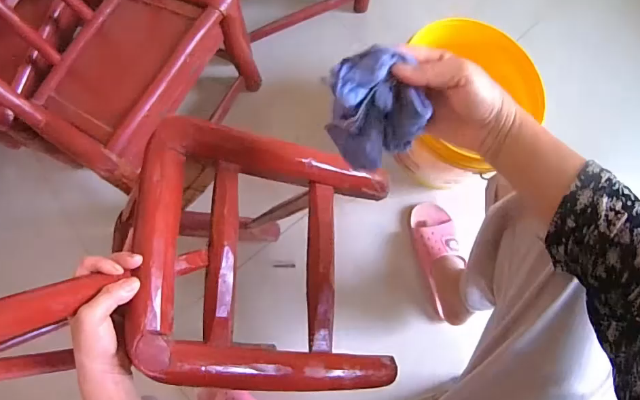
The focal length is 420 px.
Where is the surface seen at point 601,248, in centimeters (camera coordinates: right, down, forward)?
(22.9, 3.6, 28.0)

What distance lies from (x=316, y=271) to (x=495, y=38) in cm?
48.3

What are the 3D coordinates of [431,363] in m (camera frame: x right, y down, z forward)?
(0.235, 0.328, 0.789)

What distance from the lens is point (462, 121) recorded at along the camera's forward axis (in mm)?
341

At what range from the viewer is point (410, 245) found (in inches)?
33.36

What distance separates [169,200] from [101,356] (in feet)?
0.541

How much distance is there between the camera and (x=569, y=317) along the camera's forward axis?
0.364m

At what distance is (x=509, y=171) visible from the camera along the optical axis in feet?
1.133

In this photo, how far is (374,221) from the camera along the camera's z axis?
2.807ft

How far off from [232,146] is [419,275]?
52.9cm

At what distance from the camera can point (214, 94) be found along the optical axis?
102.2 cm

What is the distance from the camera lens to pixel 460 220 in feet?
2.719

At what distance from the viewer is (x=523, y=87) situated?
0.630m

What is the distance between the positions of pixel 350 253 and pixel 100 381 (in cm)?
59.8

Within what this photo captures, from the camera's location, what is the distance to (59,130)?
0.587 m

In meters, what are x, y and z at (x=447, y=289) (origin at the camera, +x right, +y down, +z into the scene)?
(0.234, 0.159, 0.724)
